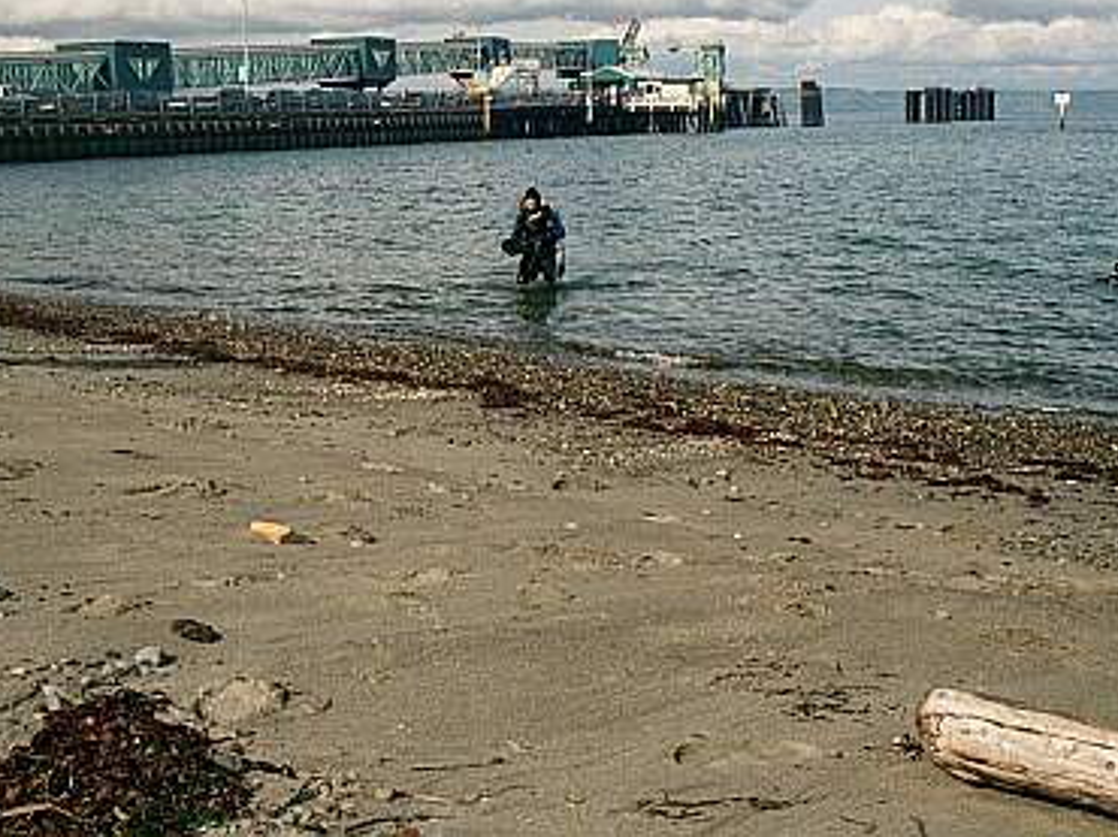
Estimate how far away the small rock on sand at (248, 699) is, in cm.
520.3
